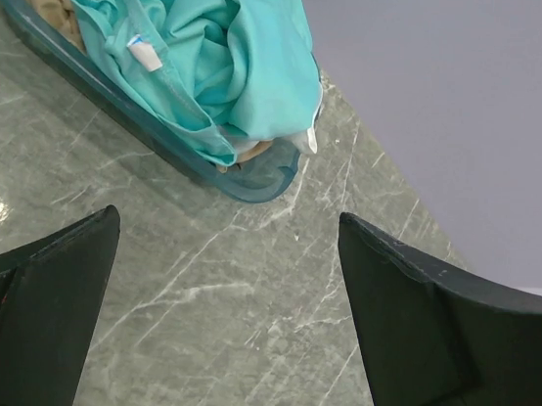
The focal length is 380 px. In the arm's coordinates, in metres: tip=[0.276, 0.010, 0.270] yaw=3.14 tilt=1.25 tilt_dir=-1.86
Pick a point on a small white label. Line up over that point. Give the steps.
Small white label: pixel (142, 51)
Spot straight below the gripper: (45, 248)
Offset right in the image ≈ 0.013 m
Offset up in the image ≈ 0.139 m
Image right, in the arm's axes = (cos(yaw), sin(yaw)) = (cos(3.14), sin(3.14)) = (-1.000, 0.002)
Image up, in the arm's axes = (-sin(yaw), cos(yaw)) = (-0.002, -1.000)
Move = offset right × image right + offset up × image up = 0.013 × (-1.000, 0.002) + 0.139 × (-0.002, -1.000) = (-0.013, -0.139) m
New position = tip + move = (0.276, 0.010) + (-0.013, -0.139) = (0.263, -0.129) m
Distance to move = √((-0.013)² + (-0.139)²) = 0.140 m
Lined up already (within 0.02 m)? 0.140 ≥ 0.02, so no
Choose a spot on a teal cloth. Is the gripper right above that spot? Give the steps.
Teal cloth: pixel (225, 24)
Spot straight below the gripper: (45, 248)
Offset right in the image ≈ 0.080 m
Offset up in the image ≈ 0.188 m
Image right, in the arm's axes = (cos(yaw), sin(yaw)) = (cos(3.14), sin(3.14)) = (-1.000, 0.002)
Image up, in the arm's axes = (-sin(yaw), cos(yaw)) = (-0.002, -1.000)
Move = offset right × image right + offset up × image up = 0.080 × (-1.000, 0.002) + 0.188 × (-0.002, -1.000) = (-0.080, -0.188) m
New position = tip + move = (0.276, 0.010) + (-0.080, -0.188) = (0.196, -0.178) m
Distance to move = √((-0.080)² + (-0.188)²) = 0.204 m
Lined up (within 0.02 m)? 0.204 ≥ 0.02, so no
